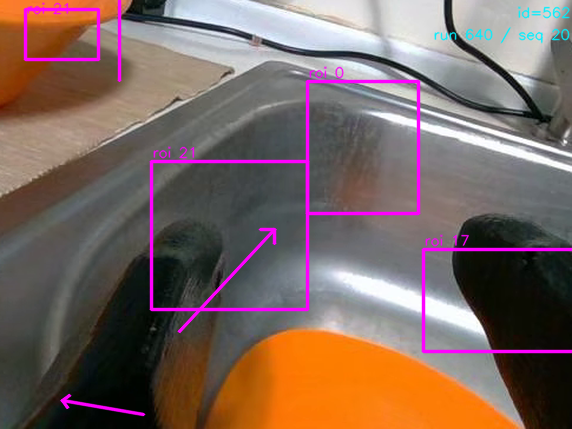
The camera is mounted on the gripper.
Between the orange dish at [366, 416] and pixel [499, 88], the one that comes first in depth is the orange dish at [366, 416].
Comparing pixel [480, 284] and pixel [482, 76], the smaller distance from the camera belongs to pixel [480, 284].
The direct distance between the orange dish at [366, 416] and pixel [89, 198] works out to 219mm.
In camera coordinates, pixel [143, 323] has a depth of 66mm.
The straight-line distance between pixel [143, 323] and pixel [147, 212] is 150mm.
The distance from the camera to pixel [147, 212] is 210mm.
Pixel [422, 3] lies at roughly 436mm from the camera.
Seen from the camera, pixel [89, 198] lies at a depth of 186mm.
